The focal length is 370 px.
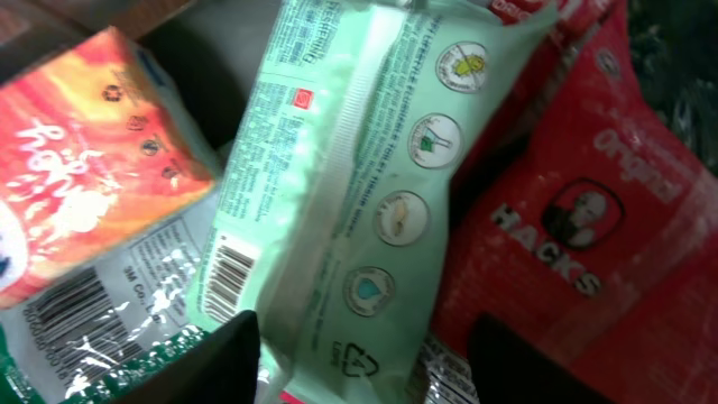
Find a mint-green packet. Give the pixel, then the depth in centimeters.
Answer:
(359, 168), 8.8 centimeters

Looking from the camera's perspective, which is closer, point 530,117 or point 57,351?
point 530,117

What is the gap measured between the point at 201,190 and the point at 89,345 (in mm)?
79

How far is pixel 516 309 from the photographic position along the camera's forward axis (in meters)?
0.095

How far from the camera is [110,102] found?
0.097 meters

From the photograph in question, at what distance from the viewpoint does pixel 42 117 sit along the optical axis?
0.313 ft

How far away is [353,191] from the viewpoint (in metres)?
0.088

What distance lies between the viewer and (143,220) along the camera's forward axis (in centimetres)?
10.4

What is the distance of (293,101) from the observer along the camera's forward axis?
100 mm

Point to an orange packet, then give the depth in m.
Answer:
[77,146], 0.097 m

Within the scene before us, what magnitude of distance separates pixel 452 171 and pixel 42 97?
0.354 ft

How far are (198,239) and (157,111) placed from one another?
47mm

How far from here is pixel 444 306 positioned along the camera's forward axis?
9.7 cm

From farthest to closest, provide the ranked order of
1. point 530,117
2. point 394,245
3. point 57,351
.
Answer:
point 57,351 > point 530,117 > point 394,245

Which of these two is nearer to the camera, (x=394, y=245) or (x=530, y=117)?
(x=394, y=245)

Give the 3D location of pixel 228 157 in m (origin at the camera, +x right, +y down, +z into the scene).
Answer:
(-0.044, -0.015, 0.120)

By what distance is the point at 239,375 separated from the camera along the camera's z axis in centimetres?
8.3

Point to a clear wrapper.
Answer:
[101, 303]

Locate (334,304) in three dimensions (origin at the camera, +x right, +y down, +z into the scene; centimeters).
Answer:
(-0.6, 2.4, 8.6)

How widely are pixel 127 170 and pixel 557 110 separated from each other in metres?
0.117
